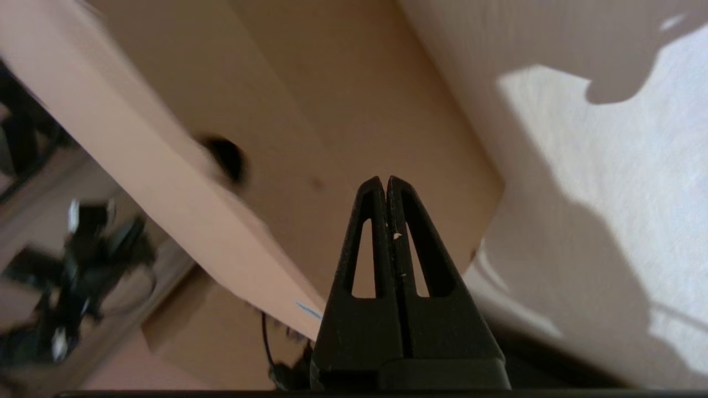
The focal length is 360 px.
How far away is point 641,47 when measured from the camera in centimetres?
15.6

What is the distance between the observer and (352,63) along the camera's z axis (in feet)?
0.60

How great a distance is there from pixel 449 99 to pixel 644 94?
104 mm

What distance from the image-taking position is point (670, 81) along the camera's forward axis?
16.0 centimetres

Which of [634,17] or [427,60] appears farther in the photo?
[427,60]

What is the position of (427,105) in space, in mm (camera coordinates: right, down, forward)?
(44, -59, 223)

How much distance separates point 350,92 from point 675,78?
0.478ft

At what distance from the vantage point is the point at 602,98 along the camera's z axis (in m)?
0.18

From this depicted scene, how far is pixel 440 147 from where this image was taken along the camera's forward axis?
227 mm

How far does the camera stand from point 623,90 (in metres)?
0.17

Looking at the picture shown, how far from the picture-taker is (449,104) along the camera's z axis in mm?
238

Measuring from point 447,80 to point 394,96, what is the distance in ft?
0.16

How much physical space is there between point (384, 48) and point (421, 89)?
3.5cm

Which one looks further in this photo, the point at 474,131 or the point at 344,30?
the point at 474,131

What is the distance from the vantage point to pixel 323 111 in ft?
0.56

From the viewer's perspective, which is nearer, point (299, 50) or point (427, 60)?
point (299, 50)

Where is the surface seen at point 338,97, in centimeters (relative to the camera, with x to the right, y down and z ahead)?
(-0.9, -5.1, 17.6)

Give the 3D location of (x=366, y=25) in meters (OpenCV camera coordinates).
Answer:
(0.006, -0.095, 0.194)

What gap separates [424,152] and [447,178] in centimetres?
2.5

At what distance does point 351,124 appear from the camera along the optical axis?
0.590 feet

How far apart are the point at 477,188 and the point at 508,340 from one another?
0.35m
